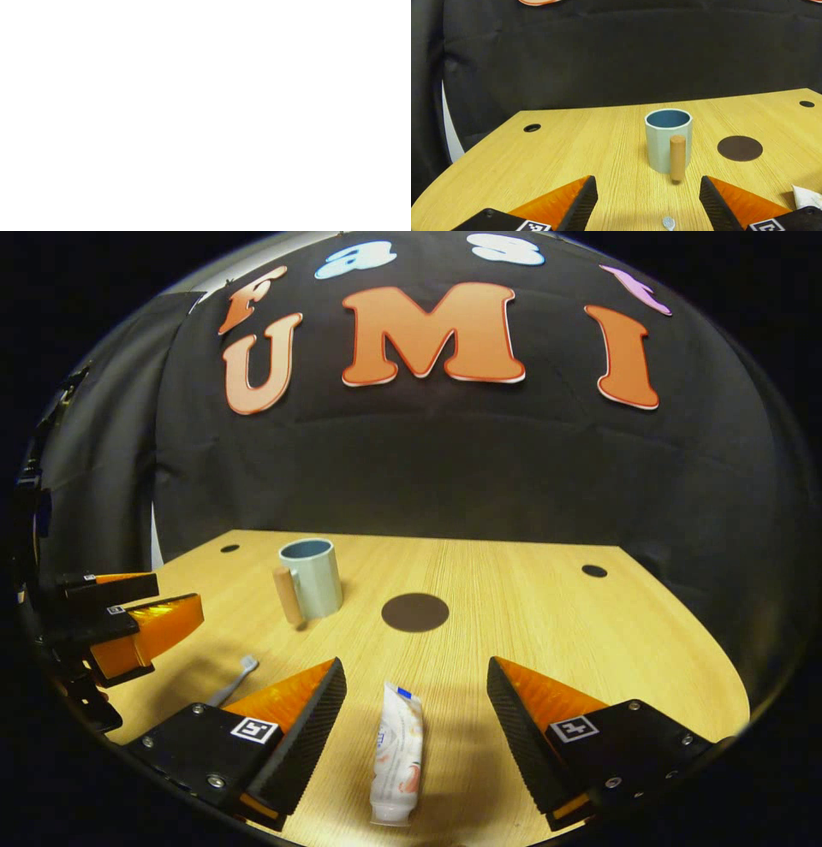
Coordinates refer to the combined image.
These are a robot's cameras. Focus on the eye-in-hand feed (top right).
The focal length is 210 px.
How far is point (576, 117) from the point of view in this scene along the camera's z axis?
0.668 meters

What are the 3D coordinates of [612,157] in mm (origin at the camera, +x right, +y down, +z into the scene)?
(-12, 110, 453)

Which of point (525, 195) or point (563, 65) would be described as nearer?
point (525, 195)

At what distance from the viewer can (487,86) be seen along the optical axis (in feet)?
2.102

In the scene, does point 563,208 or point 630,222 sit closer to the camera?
point 563,208

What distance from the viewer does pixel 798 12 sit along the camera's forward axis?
360 mm

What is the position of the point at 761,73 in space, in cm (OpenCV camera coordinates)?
(47.1, -14.4, 52.0)

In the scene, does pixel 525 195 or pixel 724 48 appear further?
pixel 724 48

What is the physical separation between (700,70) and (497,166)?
2.116ft

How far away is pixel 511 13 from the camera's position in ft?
1.604

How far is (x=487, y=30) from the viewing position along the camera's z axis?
0.523 metres

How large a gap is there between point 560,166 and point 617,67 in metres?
0.339

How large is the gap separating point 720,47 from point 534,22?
22.09 inches

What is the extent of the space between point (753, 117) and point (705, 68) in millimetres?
225

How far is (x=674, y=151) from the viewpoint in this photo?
0.289 metres

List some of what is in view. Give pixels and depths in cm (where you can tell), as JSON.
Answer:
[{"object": "light blue cup", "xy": [664, 142], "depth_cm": 32.9}, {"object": "wooden desktop", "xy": [593, 157], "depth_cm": 46.3}, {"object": "toothpaste tube", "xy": [816, 200]}, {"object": "dark round coaster", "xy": [740, 148], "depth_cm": 38.9}]

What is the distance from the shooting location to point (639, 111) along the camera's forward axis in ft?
2.076

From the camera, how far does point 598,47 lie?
533 mm
